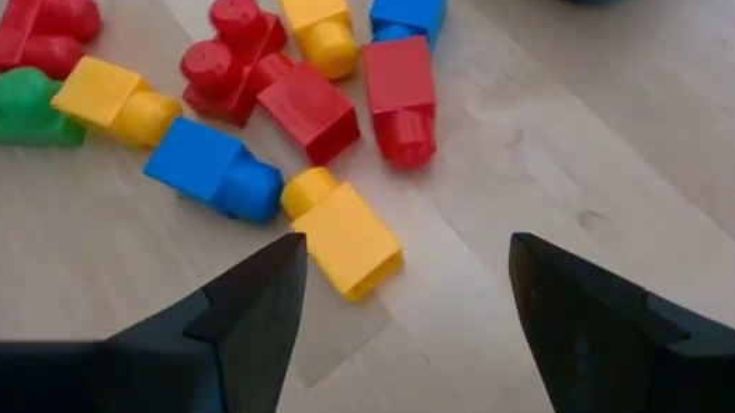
For a person facing the camera, which one is on their left, the yellow single-stud brick @ <314, 4> or the yellow block @ <107, 97>? the yellow single-stud brick
Which direction, left or right as seen in the image, should the yellow single-stud brick @ <314, 4> be nudged to get it closer to the blue block @ <201, 162>? left
If you swept your eyes up from the bottom edge of the picture, which of the yellow single-stud brick @ <314, 4> or the blue block @ <201, 162> would you come to first? the blue block
